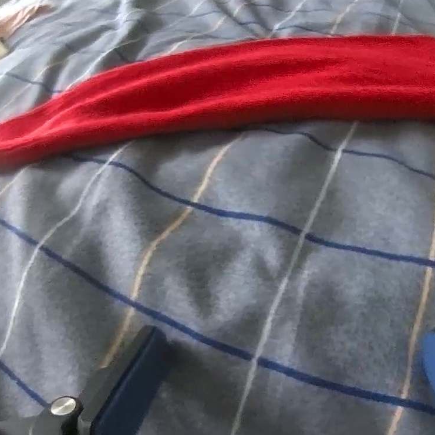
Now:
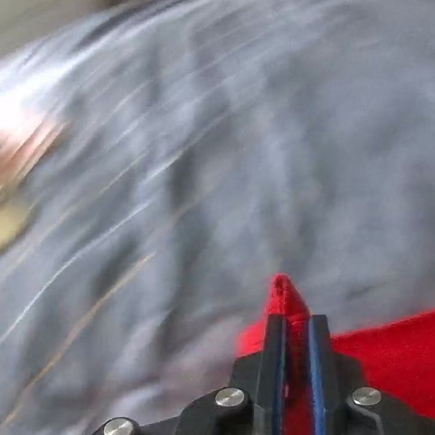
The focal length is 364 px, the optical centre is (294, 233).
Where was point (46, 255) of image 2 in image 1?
[18, 55]
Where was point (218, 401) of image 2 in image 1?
on the gripper
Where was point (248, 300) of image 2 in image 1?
[203, 35]
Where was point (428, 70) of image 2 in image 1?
out of view
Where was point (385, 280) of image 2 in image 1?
[350, 24]
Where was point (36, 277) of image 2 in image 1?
[5, 68]
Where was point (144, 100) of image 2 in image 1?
out of view
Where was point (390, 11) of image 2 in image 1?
out of view
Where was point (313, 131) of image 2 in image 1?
out of view
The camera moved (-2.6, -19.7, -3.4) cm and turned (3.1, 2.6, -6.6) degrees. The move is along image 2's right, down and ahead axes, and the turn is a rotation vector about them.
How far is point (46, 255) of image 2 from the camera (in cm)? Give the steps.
In image 1: (18, 55)
Lens distortion: too large to triangulate
Depth by eye: about 26.2 cm
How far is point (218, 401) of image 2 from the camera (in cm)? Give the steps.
In image 1: it moves with the camera, so can't triangulate
Depth by eye: about 7.4 cm
